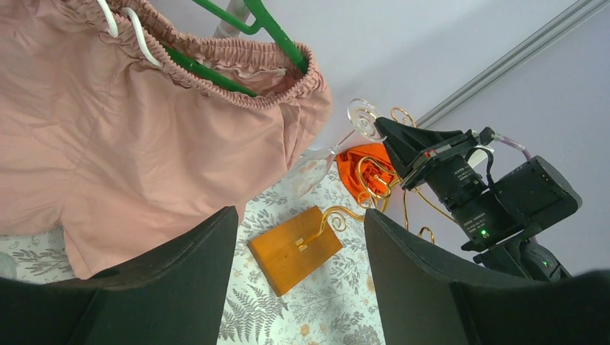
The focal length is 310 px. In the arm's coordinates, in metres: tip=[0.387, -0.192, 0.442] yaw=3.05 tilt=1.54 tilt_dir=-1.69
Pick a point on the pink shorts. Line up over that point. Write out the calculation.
Pink shorts: at (138, 149)
Spot straight below the gripper: (126, 343)
Gap right in the image ≈ -0.080 m (as if seen from straight overhead; perspective puts the point's pixel right of the landing spot)
Gap up in the image ≈ 0.157 m
Image right, in the arm's axes = (cos(yaw), sin(yaw)) = (cos(3.05), sin(3.05)) = (-0.996, 0.091)
Image up, in the arm's axes = (-sin(yaw), cos(yaw)) = (-0.091, -0.996)
Move = gap right × image right + gap up × image up = -0.080 × (-0.996, 0.091) + 0.157 × (-0.091, -0.996) = (0.065, -0.164) m
New position = tip + move = (0.387, -0.192) + (0.065, -0.164) = (0.452, -0.356) m
Length of the move = √(0.065² + (-0.164)²) = 0.176 m
Lined up before moving (within 0.02 m)? 0.176 ≥ 0.02, so no
